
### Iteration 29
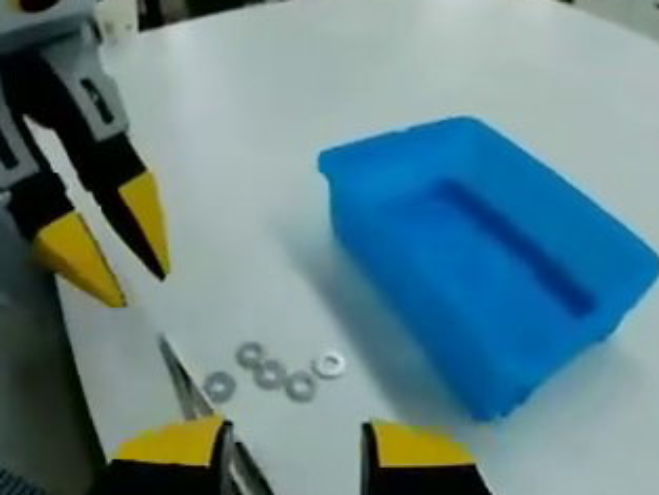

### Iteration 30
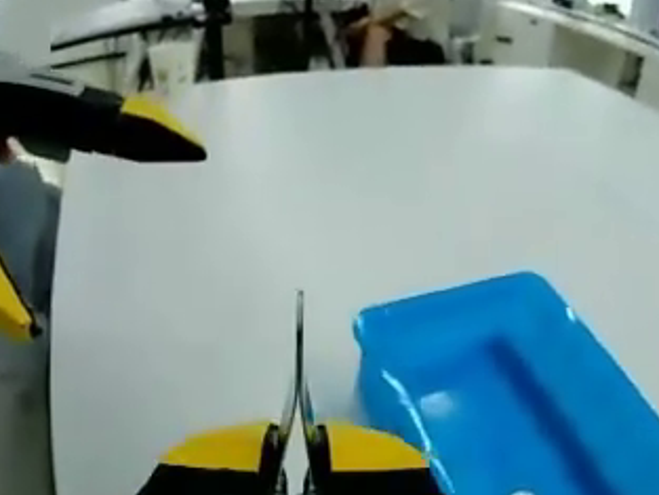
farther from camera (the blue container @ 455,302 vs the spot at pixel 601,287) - the spot at pixel 601,287
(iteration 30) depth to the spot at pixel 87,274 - 294 millimetres
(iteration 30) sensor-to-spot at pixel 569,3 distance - 4414 millimetres
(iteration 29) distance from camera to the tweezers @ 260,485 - 165 millimetres
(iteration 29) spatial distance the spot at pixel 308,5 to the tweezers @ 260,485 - 774 millimetres
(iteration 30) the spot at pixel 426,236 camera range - 363 millimetres
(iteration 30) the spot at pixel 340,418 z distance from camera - 227 millimetres
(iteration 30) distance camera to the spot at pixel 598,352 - 197 millimetres
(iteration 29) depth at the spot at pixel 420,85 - 451 millimetres
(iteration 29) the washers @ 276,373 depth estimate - 206 millimetres
